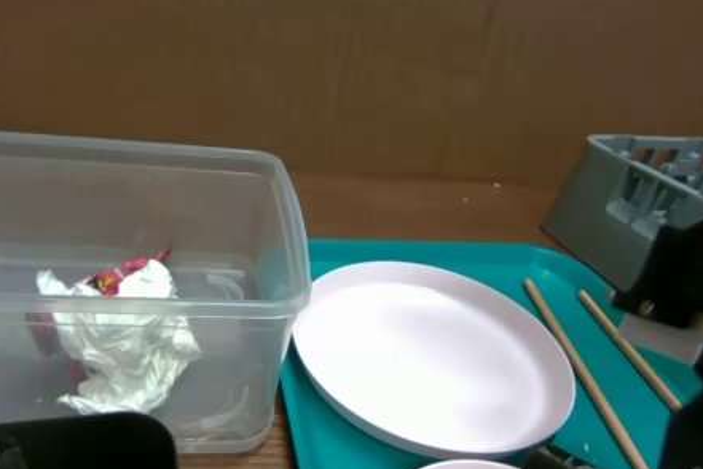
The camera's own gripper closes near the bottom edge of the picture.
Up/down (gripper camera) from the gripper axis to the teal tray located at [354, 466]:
down
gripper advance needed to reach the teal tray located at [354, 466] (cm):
14.1
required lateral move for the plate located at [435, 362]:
right
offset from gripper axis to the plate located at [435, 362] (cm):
right by 11.0, down by 13.3
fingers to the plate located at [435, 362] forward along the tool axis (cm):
22.4
